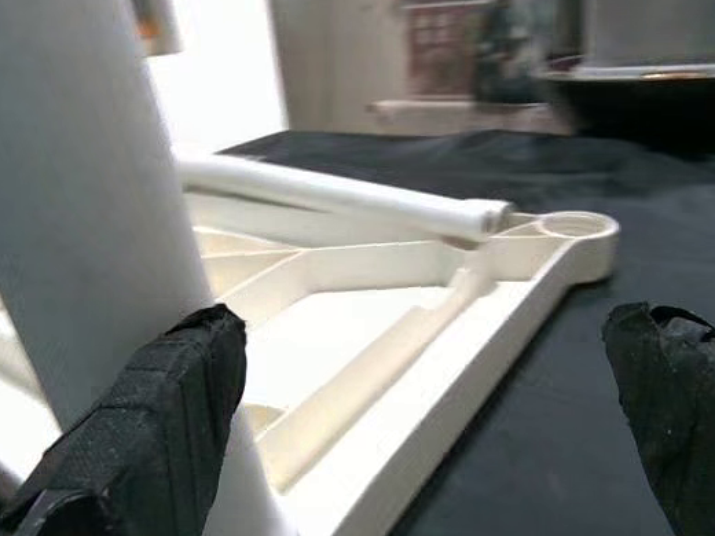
What depth would a depth sensor at the camera report for the spot at pixel (x=497, y=434) (mm)? Leave out the unit.
210
Looking at this photo, what's the depth of the spot at pixel (x=666, y=414) (mm)? Leave out the unit.
81
Judging by depth only, is the spot at pixel (x=94, y=94) nearer to the viewer than the spot at pixel (x=432, y=28)?
Yes
